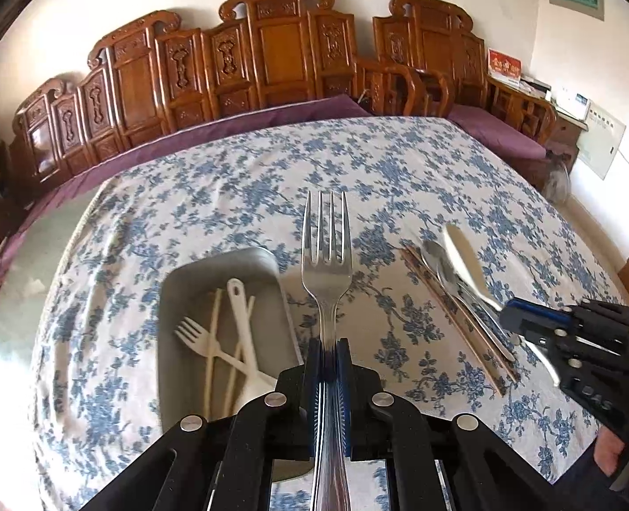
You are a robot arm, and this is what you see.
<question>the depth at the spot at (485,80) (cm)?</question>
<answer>111 centimetres</answer>
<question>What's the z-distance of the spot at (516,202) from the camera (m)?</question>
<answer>0.40 metres</answer>
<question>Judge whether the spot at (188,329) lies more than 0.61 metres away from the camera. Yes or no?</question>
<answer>no</answer>
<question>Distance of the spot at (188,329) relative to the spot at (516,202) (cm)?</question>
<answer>55 centimetres</answer>
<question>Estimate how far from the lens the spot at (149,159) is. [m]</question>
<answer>0.89 metres</answer>
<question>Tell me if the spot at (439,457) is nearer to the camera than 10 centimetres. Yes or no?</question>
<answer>yes</answer>
